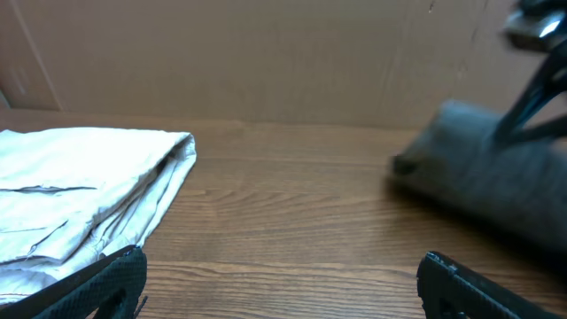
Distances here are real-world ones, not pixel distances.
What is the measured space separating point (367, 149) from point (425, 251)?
0.246 meters

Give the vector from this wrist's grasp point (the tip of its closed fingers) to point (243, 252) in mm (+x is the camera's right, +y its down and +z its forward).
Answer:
(-44, 65, 215)

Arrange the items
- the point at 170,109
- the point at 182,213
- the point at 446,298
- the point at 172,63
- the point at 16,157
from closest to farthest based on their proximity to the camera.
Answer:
the point at 446,298 < the point at 182,213 < the point at 16,157 < the point at 172,63 < the point at 170,109

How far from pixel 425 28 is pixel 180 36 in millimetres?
446

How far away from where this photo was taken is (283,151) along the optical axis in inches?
20.07

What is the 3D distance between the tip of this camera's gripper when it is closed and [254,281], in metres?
0.206

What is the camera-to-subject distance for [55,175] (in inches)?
14.02

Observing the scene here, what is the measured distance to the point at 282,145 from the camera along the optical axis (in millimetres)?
530

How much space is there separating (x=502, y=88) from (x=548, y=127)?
0.442 metres

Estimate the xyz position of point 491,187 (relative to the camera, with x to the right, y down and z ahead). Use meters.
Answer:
(0.226, 0.029, 0.313)

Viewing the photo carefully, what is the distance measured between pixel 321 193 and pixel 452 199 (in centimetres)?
16.8

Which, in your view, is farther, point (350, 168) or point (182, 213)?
point (350, 168)

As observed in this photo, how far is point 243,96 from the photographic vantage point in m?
0.584

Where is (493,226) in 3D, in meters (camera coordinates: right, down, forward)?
(0.270, 0.085, 0.370)

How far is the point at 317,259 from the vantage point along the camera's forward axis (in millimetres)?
310

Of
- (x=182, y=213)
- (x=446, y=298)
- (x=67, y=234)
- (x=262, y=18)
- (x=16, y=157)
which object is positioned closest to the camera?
(x=446, y=298)

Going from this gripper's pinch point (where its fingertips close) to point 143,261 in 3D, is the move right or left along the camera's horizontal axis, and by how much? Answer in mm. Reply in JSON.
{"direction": "left", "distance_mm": 46}

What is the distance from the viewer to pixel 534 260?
1.070 feet

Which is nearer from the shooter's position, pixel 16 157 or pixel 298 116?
pixel 16 157

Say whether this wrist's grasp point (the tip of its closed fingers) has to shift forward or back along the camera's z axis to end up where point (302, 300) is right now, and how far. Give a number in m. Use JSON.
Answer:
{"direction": "forward", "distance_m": 0.171}

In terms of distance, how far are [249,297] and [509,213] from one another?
0.960 feet

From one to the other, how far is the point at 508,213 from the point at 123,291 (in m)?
0.375

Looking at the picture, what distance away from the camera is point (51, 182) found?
0.345m

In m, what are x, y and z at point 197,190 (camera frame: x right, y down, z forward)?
(-0.122, 0.042, 0.398)

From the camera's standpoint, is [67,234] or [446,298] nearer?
[446,298]

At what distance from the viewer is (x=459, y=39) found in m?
0.530

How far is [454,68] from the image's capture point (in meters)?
0.560
